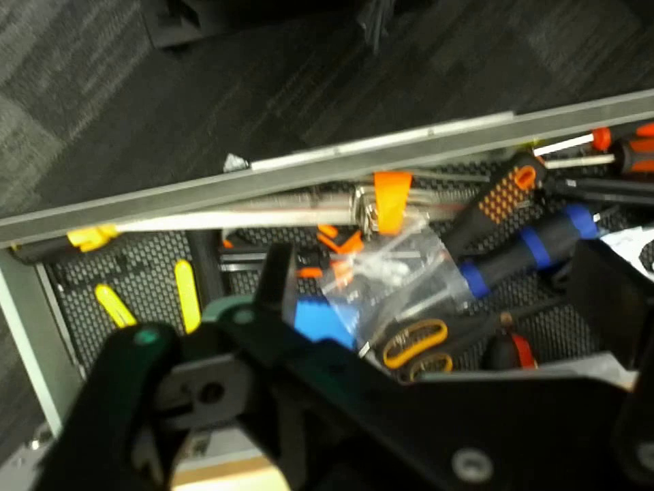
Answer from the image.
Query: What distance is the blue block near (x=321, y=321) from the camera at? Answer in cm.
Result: 40.7 cm
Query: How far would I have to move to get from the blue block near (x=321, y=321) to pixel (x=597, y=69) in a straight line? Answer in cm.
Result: 100.0 cm
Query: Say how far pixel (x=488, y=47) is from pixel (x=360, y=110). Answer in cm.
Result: 30.9 cm
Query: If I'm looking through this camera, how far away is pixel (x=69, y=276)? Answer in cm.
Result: 42.6 cm
